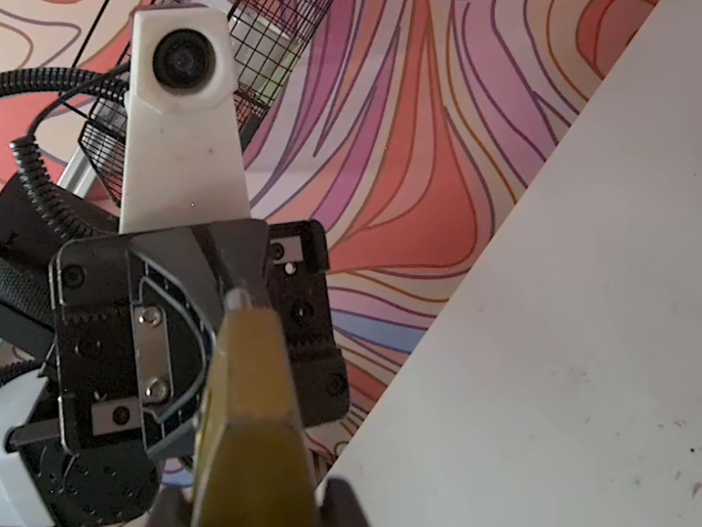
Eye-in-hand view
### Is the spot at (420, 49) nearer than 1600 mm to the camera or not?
yes

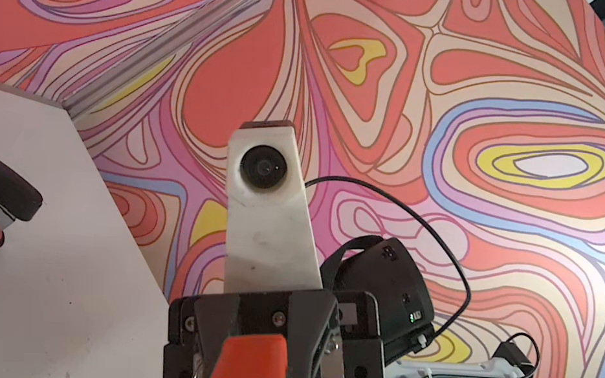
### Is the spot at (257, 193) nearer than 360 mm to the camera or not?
yes

